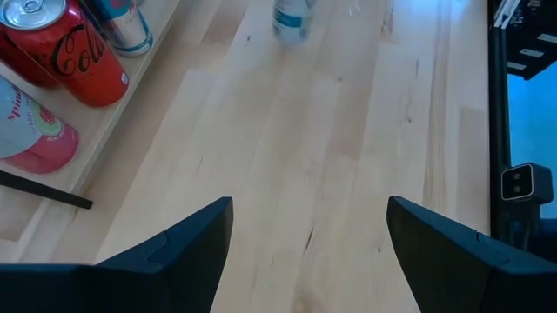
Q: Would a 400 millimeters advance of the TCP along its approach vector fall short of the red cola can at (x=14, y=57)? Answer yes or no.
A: no
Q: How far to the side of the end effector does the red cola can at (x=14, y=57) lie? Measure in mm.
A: left 294 millimeters
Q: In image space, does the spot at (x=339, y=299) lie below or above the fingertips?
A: below
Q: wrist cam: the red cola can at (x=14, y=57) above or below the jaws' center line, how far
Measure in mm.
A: up 56 millimeters
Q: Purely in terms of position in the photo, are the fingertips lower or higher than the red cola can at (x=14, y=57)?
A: lower
